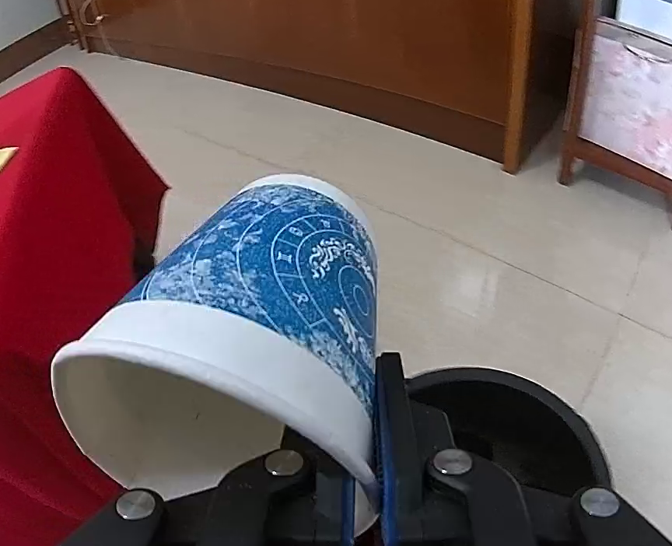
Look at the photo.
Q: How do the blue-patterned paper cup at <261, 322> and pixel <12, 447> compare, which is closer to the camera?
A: blue-patterned paper cup at <261, 322>
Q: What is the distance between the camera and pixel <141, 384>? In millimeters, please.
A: 125
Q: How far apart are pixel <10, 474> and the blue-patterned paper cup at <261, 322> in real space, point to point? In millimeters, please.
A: 349
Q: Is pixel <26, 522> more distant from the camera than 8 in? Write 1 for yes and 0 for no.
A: 1
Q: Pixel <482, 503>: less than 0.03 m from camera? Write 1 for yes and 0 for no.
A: 0
